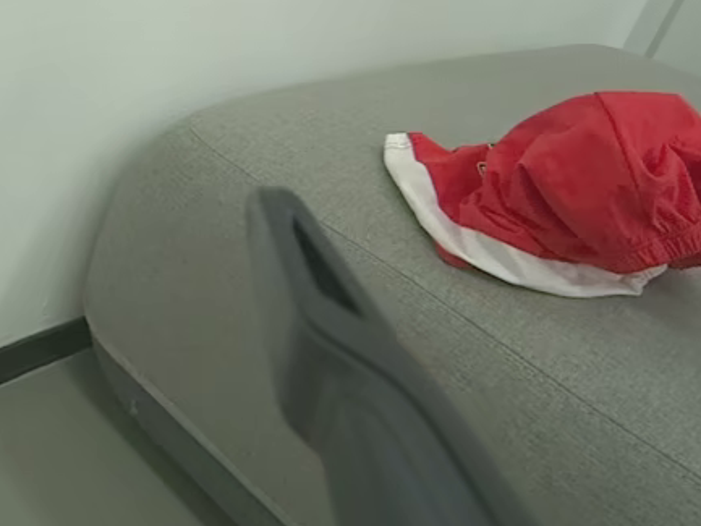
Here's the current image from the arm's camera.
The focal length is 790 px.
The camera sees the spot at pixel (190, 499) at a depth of 75.7 cm.
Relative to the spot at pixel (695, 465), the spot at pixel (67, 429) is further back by 22.4 cm.
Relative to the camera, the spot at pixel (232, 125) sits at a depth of 67.0 cm.
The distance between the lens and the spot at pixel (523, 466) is 54.4 cm.
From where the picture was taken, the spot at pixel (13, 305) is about 73.0 cm away.
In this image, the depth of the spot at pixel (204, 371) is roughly 64.0 cm.
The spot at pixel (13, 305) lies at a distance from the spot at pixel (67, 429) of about 13.7 cm.
